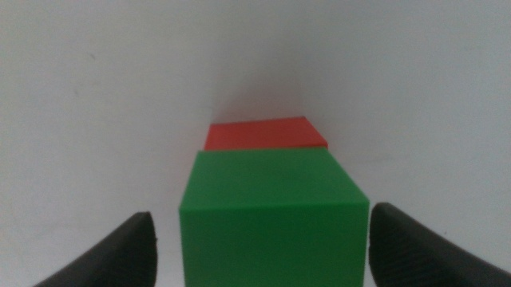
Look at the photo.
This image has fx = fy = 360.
Query: Let me know the depth of the small solid matte green cube. I need it in cm. Round it. Answer in a sentence.
Result: The camera sees the small solid matte green cube at a depth of 10 centimetres.
